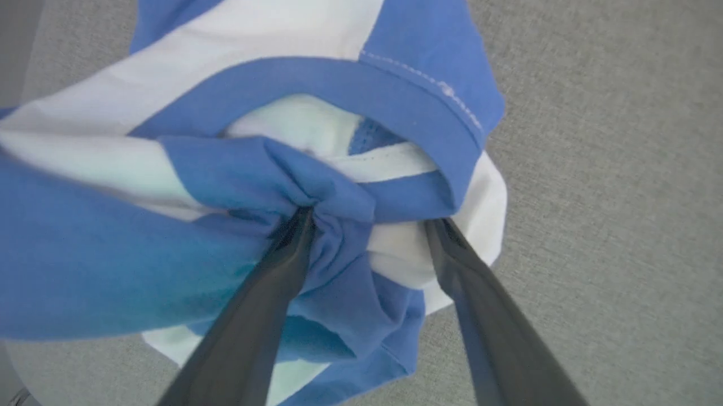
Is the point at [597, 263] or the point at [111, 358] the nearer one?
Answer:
The point at [597, 263] is nearer.
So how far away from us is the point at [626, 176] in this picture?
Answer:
It's about 10.1 centimeters away.
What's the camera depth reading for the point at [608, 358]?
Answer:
About 11.1 centimeters.
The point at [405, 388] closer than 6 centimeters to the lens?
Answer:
No.
